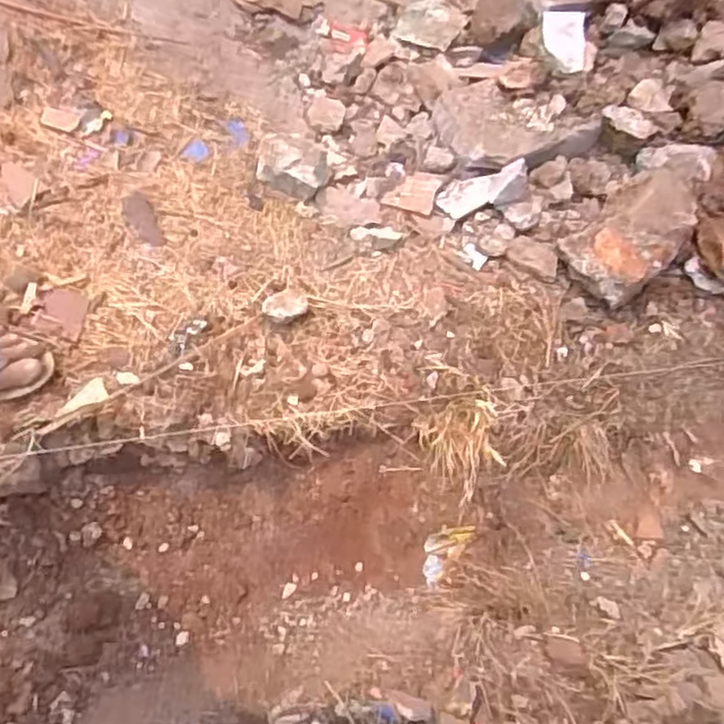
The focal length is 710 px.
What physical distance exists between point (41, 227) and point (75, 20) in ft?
1.761

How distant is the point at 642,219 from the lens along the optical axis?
1.205m

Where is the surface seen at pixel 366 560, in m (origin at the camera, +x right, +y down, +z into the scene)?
(0.007, 0.315, 1.120)

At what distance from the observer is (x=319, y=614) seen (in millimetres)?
1096

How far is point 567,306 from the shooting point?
125.1 cm

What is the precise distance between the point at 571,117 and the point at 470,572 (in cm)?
90.4

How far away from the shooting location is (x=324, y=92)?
4.635 ft

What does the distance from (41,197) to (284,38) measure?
2.007 ft

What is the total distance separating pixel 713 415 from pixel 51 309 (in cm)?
113.7

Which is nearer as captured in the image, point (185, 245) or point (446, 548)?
point (446, 548)

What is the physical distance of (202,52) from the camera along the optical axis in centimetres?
143.0

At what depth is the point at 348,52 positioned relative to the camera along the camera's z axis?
1488 millimetres

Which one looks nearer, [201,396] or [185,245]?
[201,396]

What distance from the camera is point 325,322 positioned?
1.173 m

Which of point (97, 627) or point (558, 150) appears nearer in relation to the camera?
point (97, 627)

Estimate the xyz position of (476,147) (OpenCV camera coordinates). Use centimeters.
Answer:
(22.0, -41.2, 135.4)

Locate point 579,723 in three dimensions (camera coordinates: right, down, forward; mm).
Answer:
(242, 403, 785)

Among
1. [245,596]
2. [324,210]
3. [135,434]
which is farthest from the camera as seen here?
[324,210]

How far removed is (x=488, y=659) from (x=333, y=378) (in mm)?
465

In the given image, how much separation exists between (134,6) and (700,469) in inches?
55.98

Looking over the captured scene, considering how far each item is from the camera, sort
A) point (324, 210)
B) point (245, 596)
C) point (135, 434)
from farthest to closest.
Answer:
point (324, 210) → point (245, 596) → point (135, 434)

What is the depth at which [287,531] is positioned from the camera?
1.162 m

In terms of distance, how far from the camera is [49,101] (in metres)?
1.318
